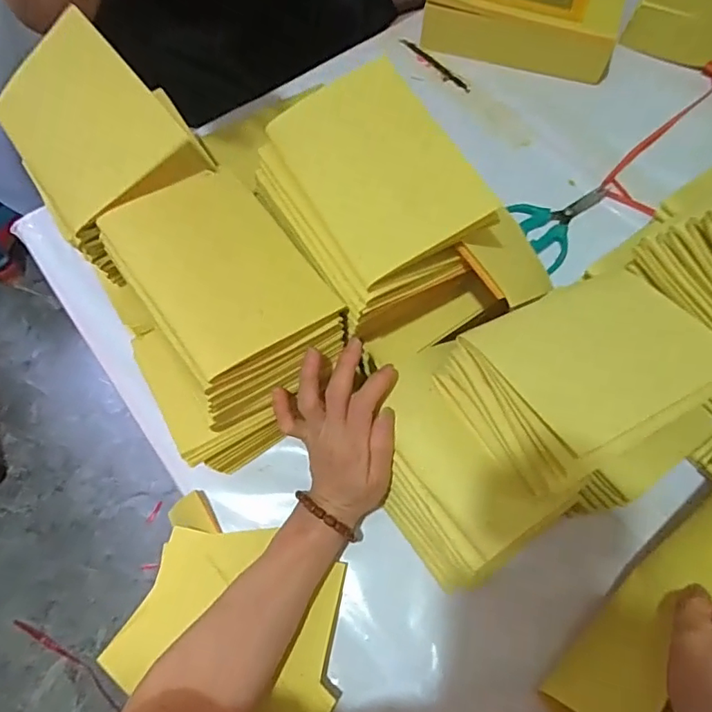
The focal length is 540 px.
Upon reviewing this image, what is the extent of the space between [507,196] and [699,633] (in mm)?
456

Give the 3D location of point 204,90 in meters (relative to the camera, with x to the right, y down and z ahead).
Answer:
(-0.222, -0.390, 0.789)

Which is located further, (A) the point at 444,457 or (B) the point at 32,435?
(B) the point at 32,435

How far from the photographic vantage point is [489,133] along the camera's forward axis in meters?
0.651

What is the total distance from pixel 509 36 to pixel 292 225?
45.4 cm

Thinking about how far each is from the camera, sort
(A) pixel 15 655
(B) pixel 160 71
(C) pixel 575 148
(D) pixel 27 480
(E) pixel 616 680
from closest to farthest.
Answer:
(E) pixel 616 680, (C) pixel 575 148, (B) pixel 160 71, (A) pixel 15 655, (D) pixel 27 480

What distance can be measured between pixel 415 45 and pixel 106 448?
119.4 cm

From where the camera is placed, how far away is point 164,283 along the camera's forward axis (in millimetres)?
416

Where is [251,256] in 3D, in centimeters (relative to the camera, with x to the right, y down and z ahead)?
(-9.1, -8.7, 46.6)

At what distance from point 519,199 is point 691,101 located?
0.892ft

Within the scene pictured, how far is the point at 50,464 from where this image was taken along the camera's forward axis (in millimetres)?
1386

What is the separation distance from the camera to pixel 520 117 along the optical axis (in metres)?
0.668

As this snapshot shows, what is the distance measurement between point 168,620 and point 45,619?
1.062 m

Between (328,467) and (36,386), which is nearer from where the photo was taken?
(328,467)

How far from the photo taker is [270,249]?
474 millimetres

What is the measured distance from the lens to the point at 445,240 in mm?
386

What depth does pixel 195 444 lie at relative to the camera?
1.412 feet

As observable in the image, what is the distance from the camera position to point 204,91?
0.788m

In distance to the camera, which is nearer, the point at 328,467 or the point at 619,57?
the point at 328,467

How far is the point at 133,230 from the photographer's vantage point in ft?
1.319

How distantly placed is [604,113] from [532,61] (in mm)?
113

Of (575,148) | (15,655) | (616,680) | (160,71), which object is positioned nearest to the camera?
(616,680)

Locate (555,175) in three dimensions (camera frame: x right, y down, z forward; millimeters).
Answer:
(234, -211, 630)
